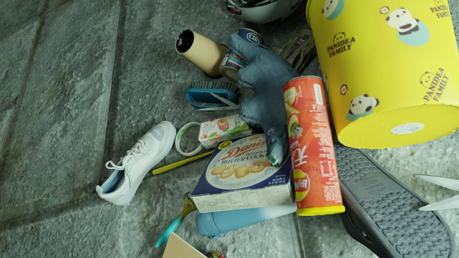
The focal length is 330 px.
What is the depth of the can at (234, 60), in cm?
78.8
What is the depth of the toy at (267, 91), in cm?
65.3
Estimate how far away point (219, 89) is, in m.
0.766
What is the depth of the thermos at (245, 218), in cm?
62.3
